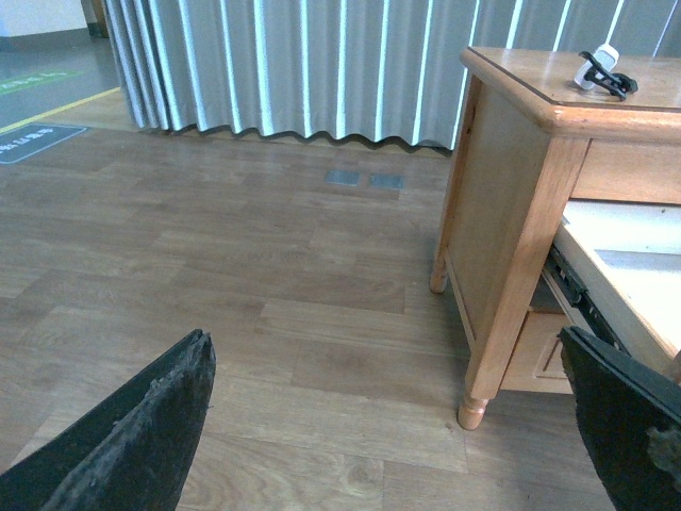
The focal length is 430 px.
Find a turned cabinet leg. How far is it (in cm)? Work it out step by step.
Pixel: (471, 411)
Edges: (458, 408), (482, 416)
Span in the image = sqrt((482 - 458)**2 + (416 - 408)**2) = 25 px
Actual span ~ 3.8 cm
Distance from the camera = focal length * actual span / span in the image = 430 * 3.8 / 25 = 65.4 cm
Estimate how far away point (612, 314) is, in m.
0.36
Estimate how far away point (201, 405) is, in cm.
9.1
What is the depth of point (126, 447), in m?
0.07
